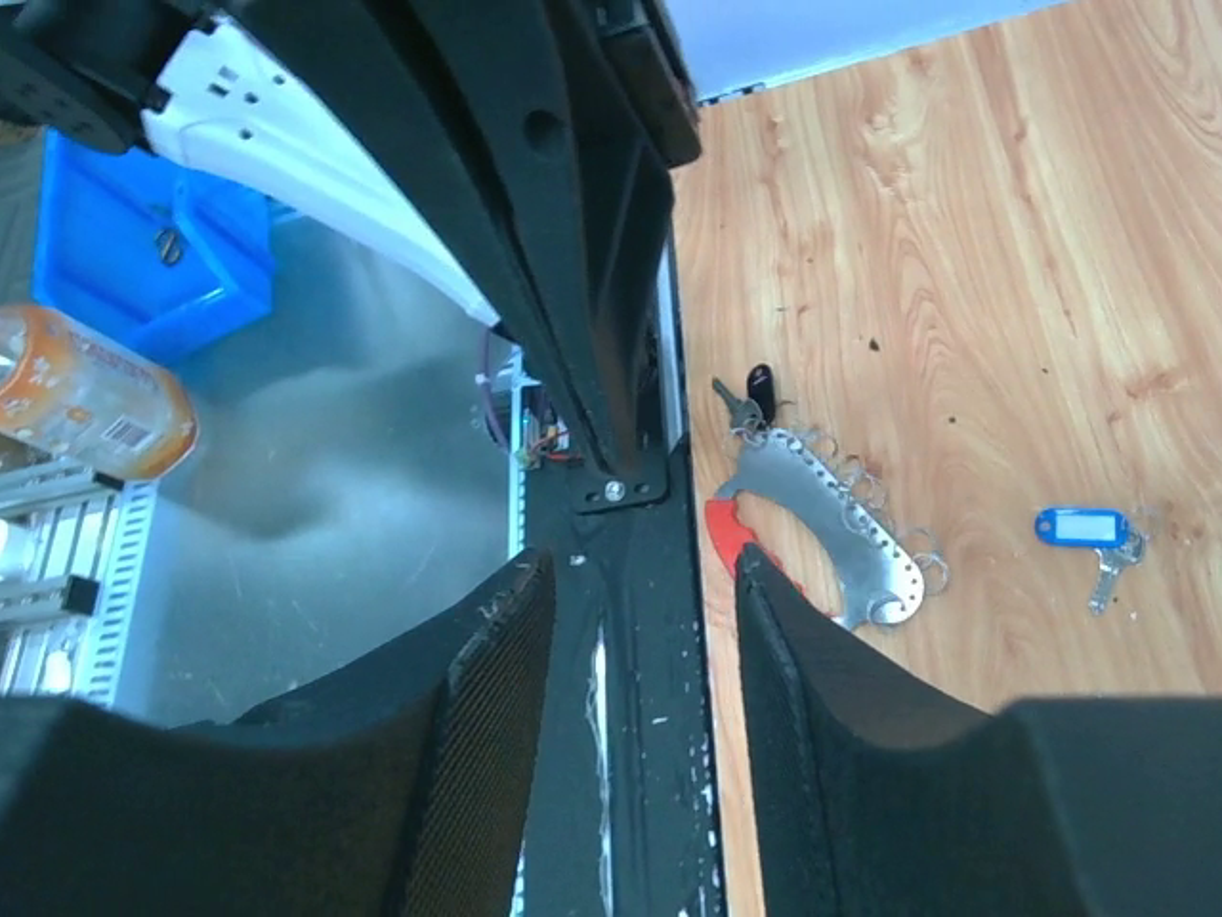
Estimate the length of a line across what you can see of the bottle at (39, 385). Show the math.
Physical span ~ 9.5 cm
Opposite edges: (14, 437), (72, 319)
Span in pixels = sqrt((72 - 14)**2 + (437 - 319)**2) = 131 px
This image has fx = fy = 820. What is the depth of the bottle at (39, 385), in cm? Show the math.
Depth = focal length * physical span / span in pixels = 820 * 9.5 / 131 = 59.5 cm
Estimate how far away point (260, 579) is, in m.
0.62
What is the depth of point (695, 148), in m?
0.21
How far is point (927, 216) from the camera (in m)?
0.57
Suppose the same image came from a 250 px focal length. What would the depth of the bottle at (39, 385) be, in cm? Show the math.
Depth = focal length * physical span / span in pixels = 250 * 9.5 / 131 = 18.1 cm
